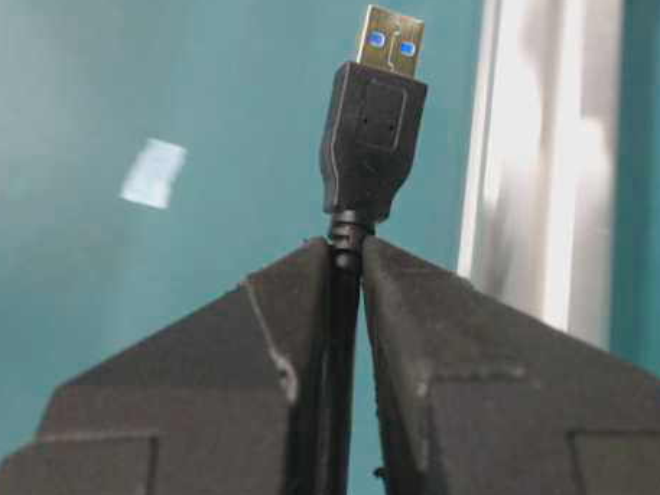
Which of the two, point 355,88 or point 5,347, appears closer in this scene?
point 355,88

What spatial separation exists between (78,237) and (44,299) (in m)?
0.02

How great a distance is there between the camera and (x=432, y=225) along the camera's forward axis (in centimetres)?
24.4

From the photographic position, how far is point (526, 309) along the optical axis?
0.696 feet

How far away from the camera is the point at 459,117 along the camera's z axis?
0.25 metres

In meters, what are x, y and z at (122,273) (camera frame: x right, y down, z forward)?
(-0.052, 0.006, 0.234)

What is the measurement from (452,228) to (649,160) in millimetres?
59

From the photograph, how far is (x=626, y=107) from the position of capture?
10.17 inches

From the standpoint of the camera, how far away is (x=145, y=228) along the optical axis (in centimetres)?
23.8

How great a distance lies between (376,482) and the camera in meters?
0.23

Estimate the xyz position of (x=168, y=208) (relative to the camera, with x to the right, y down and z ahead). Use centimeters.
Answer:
(-4.1, -1.0, 24.0)

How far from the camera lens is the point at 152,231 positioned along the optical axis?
238mm

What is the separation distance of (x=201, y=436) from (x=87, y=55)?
0.20m

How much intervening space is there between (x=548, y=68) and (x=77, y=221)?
0.404ft

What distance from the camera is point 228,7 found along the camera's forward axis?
258 mm

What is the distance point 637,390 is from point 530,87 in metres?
0.15

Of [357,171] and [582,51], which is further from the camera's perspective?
[582,51]

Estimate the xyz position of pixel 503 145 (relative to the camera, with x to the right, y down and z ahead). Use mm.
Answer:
(41, -24, 222)

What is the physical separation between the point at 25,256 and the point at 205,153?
5.2 centimetres

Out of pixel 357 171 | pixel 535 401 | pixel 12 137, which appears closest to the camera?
pixel 535 401

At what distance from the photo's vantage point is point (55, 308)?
23.0 cm

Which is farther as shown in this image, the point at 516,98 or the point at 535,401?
the point at 516,98

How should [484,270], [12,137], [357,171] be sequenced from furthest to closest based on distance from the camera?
[12,137] → [484,270] → [357,171]
